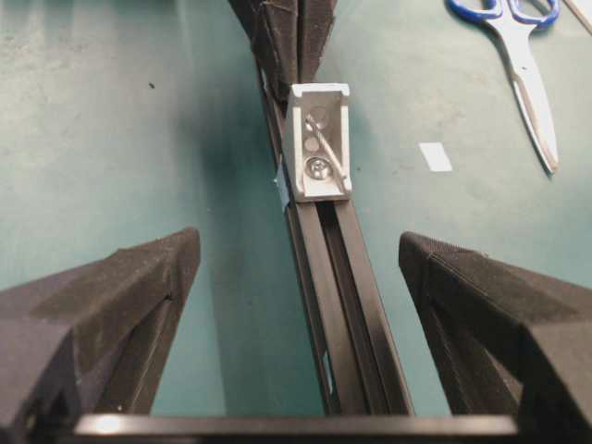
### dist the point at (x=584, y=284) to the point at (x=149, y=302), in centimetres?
Between the point at (x=584, y=284) and the point at (x=149, y=302), the distance is 18.1 cm.

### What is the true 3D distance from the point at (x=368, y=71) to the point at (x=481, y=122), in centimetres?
distance from the point at (x=368, y=71) to the point at (x=481, y=122) is roughly 6.2 cm

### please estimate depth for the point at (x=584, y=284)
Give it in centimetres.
The point at (x=584, y=284) appears at a camera distance of 23.1 cm.

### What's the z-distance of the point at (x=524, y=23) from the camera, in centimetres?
The estimated depth of the point at (x=524, y=23) from the camera is 34.0 cm.

